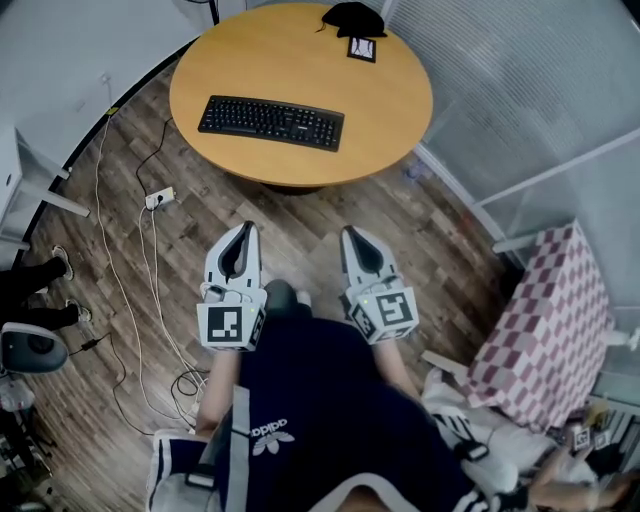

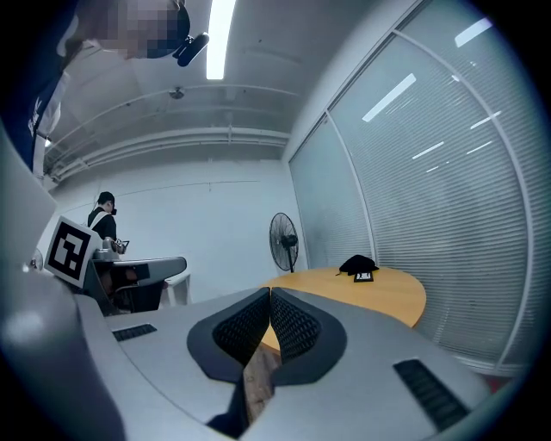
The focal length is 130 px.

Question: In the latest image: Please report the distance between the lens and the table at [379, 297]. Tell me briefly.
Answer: The camera sees the table at [379, 297] at a depth of 0.40m.

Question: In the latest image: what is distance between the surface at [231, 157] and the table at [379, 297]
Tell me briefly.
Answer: The Euclidean distance from the surface at [231, 157] to the table at [379, 297] measures 2.49m.

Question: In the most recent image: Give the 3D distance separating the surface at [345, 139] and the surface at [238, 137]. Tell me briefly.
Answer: The distance from the surface at [345, 139] to the surface at [238, 137] is 1.51m.

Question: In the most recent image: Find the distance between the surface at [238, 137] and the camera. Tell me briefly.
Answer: The surface at [238, 137] lies at roughly 1.73m from the camera.

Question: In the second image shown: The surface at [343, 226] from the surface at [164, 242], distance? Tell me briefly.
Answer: Taking depth into account, the surface at [343, 226] and the surface at [164, 242] are 2.26m apart.

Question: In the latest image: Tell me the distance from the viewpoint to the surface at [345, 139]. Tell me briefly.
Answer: The surface at [345, 139] lies at roughly 1.00m from the camera.

